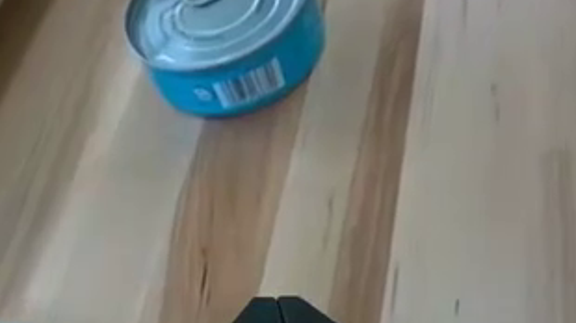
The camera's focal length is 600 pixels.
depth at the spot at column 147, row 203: 25.0 centimeters
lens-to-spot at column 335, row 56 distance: 27.3 centimeters
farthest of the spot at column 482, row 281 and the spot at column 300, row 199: The spot at column 300, row 199
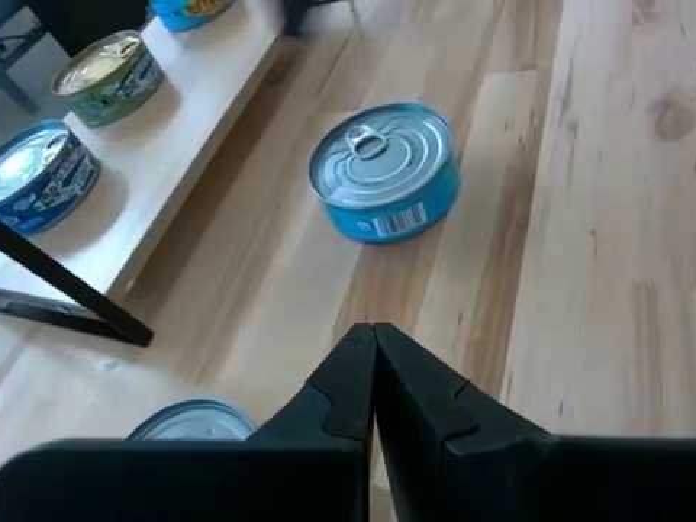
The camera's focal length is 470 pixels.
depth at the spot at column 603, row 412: 18.5 centimeters
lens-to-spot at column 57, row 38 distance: 316.2 centimeters
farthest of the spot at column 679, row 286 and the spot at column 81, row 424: The spot at column 81, row 424
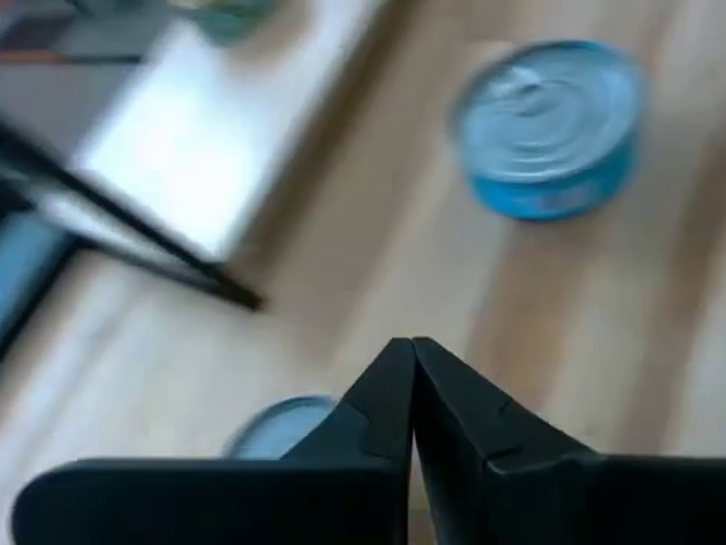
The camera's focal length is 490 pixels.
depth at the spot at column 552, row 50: 23.5 centimeters
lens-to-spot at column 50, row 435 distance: 30.9 centimeters
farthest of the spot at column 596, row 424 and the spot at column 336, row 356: The spot at column 336, row 356
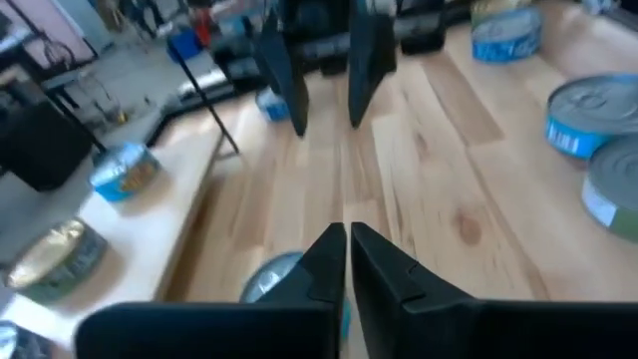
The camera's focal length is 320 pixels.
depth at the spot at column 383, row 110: 43.8 centimeters
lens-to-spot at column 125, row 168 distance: 40.5 centimeters
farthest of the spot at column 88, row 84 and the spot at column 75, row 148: The spot at column 88, row 84
